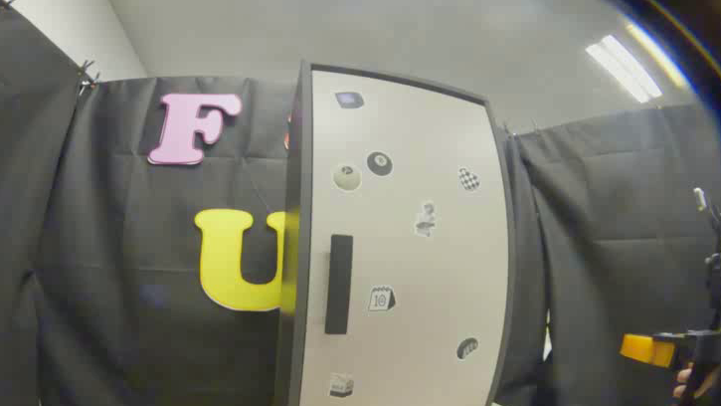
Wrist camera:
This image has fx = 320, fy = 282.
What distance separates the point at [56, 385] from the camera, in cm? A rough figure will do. 44 centimetres.
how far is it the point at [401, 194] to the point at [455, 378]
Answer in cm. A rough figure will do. 34 centimetres.
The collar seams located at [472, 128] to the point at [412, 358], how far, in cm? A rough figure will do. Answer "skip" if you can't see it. skip
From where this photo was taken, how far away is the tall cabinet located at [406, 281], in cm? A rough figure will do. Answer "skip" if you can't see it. 43 centimetres.
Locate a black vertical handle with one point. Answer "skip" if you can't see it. [338, 284]
